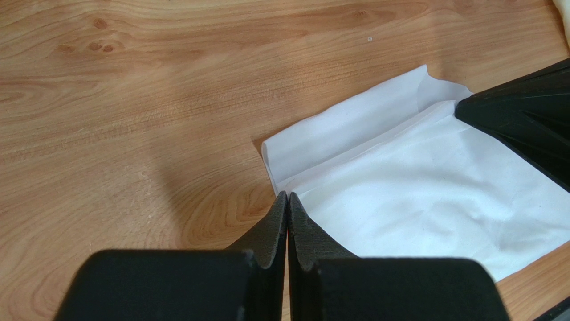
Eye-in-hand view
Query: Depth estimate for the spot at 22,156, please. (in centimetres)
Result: Around 12.6cm.
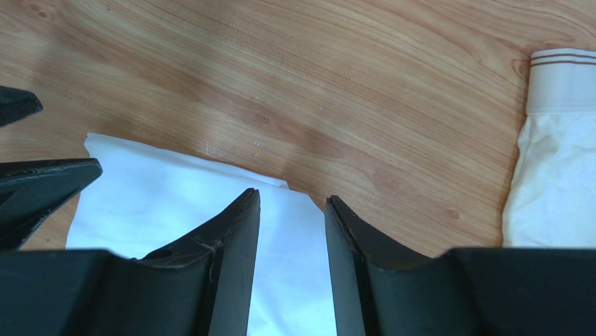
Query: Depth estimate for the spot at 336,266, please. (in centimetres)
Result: Around 10.4cm.
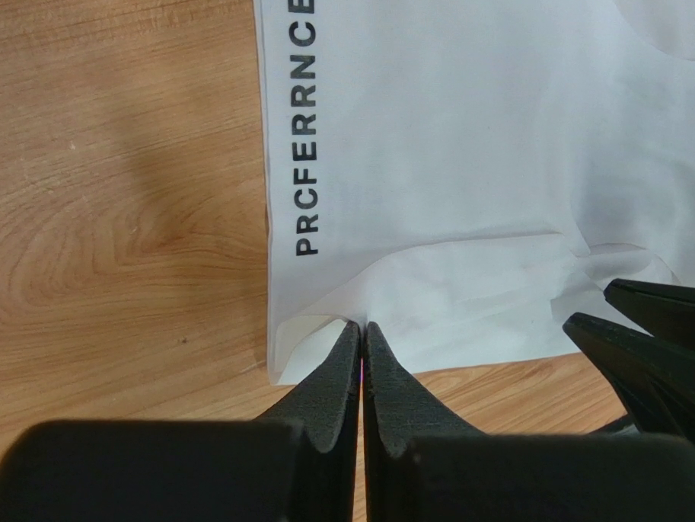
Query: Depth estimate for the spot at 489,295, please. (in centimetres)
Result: Around 19.8cm.
